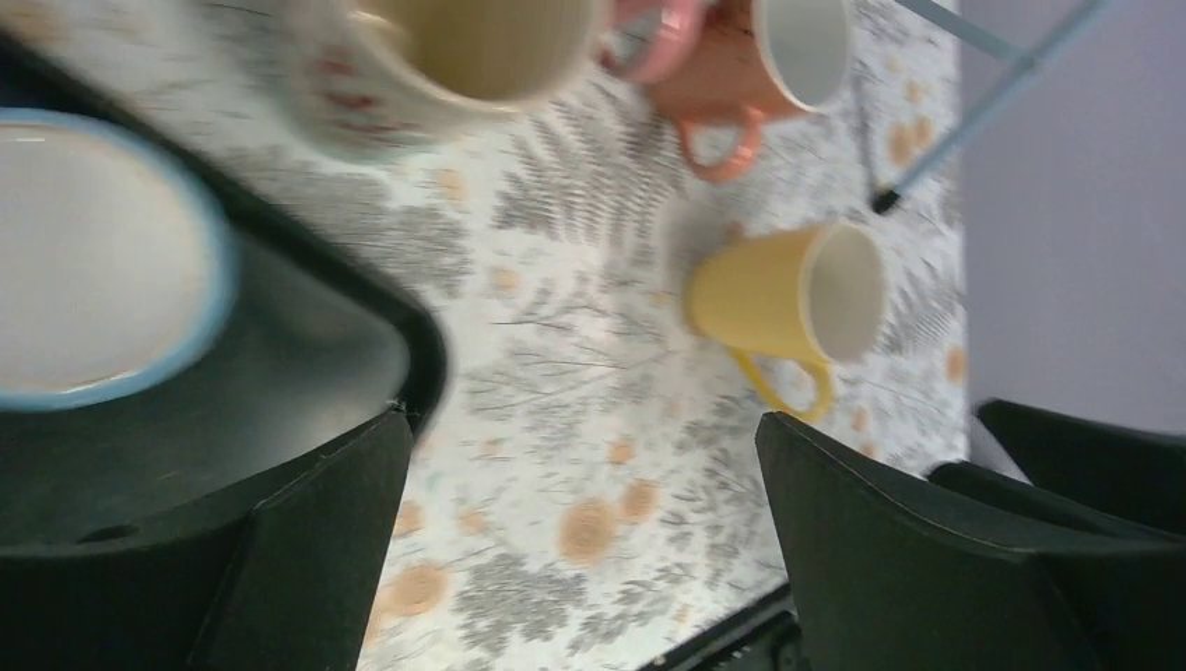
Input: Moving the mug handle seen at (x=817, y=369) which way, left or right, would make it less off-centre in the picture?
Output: left
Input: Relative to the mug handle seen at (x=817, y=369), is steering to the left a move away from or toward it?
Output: away from
